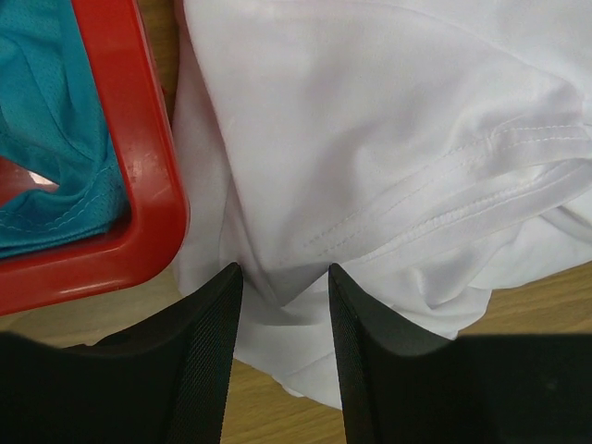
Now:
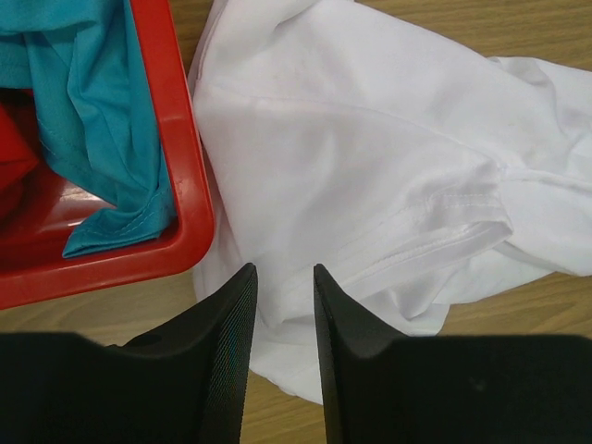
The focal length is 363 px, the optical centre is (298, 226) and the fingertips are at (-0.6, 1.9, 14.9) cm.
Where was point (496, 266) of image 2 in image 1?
[548, 241]
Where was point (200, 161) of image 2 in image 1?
[159, 115]
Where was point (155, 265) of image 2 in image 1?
[101, 275]
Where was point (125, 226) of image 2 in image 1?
[61, 215]
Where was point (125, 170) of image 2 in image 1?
[60, 135]
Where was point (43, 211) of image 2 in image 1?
out of view
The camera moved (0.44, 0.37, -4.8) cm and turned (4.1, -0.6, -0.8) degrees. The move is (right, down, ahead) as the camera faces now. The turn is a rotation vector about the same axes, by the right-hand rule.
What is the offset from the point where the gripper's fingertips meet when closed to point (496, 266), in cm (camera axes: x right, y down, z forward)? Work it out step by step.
In image 1: (548, 241)
Lens distortion: small
Corrected for the turn = (548, 241) rotated by (-4.1, 0.6, 0.8) degrees = (555, 271)
Shift in x = 555 - 496 = 59 px
Pixels from centre = 555 - 298 = 257 px
Depth = (focal length * move right - pixels from centre * move ahead) / shift = (363 * 0.44 - 257 * (-4.8)) / 59 = (159.72 - (-1233.6)) / 59 = 1393.32 / 59 = 23.6 cm
Right of the camera ~ 13.0 cm
Down from the camera ~ 2.7 cm
From the fingertips = (right, down, depth) - fingertips = (13.0, 2.7, 23.6) - (-0.6, 1.9, 14.9) = (13.6, 0.8, 8.7) cm
Between the fingers? no
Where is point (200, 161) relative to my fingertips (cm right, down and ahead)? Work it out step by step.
In image 1: (159, 115)
Lens distortion: small
Corrected for the turn = (159, 115) rotated by (-4.1, 0.6, 0.8) degrees = (167, 141)
Shift in x = 167 - 200 = -33 px
Pixels from centre = 167 - 298 = -131 px
Depth = (focal length * move right - pixels from centre * move ahead) / shift = (363 * 0.44 - (-131) * (-4.8)) / (-33) = (159.72 - 628.8) / (-33) = -469.08 / (-33) = 14.2 cm
Right of the camera = (x - centre x) * depth / focal length = (200 - 298) * 14.2 / 363 = -3.8 cm
Down from the camera = (y - centre y) * depth / focal length = (161 - 226) * 14.2 / 363 = -2.5 cm
From the fingertips = (right, down, depth) - fingertips = (-3.8, -2.5, 14.2) - (-0.6, 1.9, 14.9) = (-3.2, -4.4, -0.7) cm
Between the fingers? no
